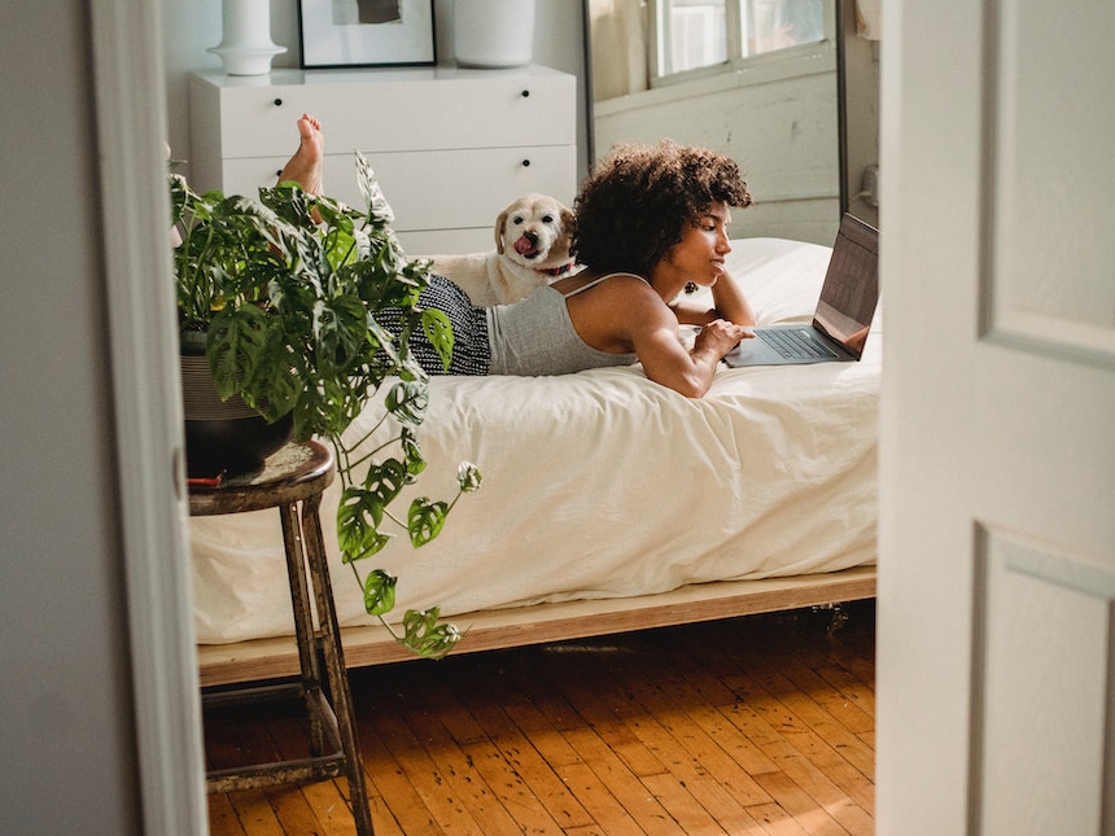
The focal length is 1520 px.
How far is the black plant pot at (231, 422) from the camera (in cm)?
209.4
